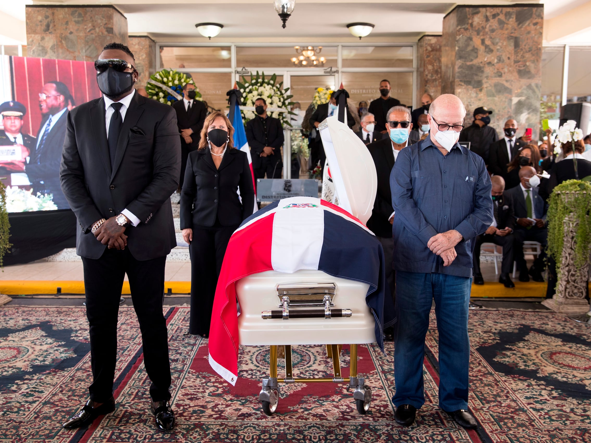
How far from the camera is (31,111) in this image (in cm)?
669

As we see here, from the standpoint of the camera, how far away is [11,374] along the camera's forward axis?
312cm

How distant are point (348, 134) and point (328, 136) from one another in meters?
0.11

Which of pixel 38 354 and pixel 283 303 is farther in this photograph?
pixel 38 354

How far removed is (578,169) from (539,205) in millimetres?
542

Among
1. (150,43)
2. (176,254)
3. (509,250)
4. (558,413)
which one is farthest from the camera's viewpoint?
(150,43)

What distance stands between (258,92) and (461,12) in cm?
360

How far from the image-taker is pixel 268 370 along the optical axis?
3.19 metres

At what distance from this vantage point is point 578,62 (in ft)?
34.9

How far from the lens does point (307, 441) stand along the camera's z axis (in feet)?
7.77

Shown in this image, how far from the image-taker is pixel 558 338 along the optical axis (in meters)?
3.87

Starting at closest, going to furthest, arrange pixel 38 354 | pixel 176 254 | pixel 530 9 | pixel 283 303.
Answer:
pixel 283 303
pixel 38 354
pixel 176 254
pixel 530 9

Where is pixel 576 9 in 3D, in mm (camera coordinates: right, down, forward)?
(5154, -3896, 9391)

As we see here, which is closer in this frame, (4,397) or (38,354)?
(4,397)

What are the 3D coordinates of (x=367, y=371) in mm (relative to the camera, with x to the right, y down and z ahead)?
(455, 950, 3225)

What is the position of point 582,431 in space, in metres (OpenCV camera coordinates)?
(1.40, 1.02, 2.50)

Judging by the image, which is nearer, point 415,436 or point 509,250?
point 415,436

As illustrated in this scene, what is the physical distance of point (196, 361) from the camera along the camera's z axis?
11.0ft

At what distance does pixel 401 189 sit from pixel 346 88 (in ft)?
30.7

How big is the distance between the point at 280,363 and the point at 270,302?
138cm

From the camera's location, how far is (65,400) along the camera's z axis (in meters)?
2.77

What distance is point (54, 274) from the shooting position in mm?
5903

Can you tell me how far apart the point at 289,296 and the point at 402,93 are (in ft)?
33.7
